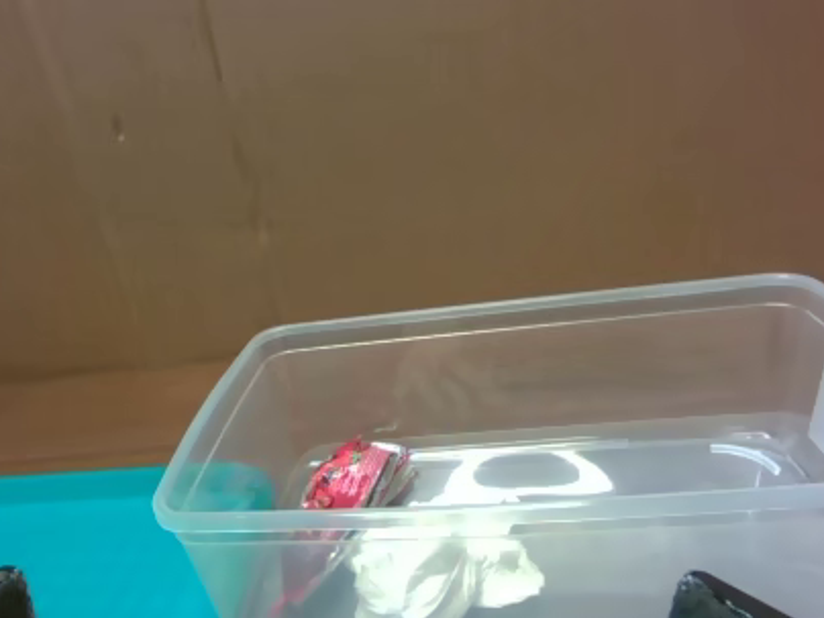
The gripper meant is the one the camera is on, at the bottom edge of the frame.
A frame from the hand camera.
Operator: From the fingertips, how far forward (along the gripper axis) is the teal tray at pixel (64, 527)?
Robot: 28.4 centimeters
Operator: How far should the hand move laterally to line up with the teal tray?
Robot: left by 19.2 centimeters
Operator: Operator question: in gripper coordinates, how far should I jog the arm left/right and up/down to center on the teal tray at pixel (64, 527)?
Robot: left by 19.2 centimeters and down by 21.3 centimeters
